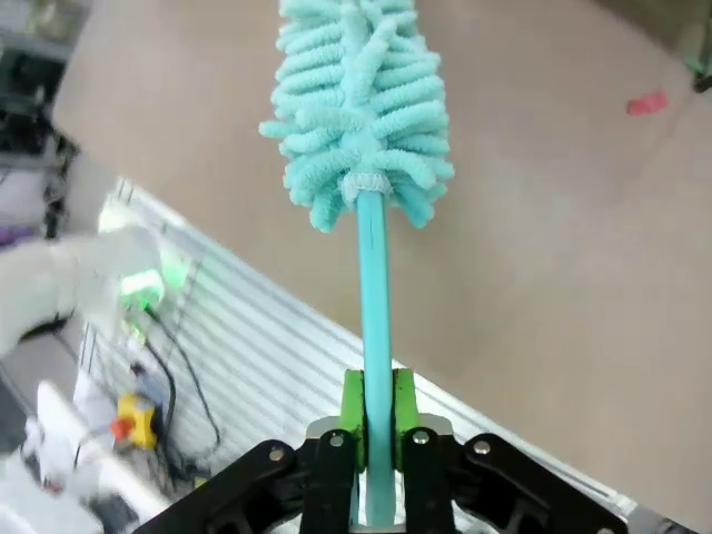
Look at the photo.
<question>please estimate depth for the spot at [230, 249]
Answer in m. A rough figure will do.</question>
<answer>0.45 meters</answer>
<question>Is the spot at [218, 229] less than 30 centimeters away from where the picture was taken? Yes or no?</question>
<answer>No</answer>
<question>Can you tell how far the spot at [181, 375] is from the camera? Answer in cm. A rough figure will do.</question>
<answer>70 centimeters</answer>
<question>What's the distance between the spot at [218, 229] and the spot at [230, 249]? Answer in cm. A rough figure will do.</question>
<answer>3 centimeters</answer>
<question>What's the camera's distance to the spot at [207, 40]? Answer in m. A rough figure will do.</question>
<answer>0.43 meters</answer>
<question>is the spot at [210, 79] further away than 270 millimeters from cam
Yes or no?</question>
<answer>Yes</answer>
